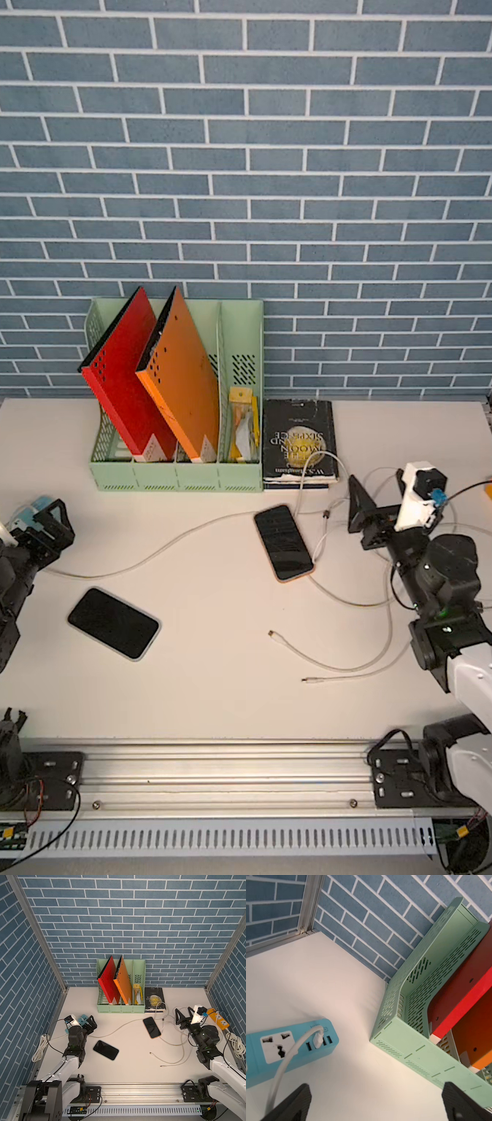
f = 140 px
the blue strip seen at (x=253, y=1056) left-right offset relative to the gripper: 0.139 m left
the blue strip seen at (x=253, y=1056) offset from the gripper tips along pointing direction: 0.053 m
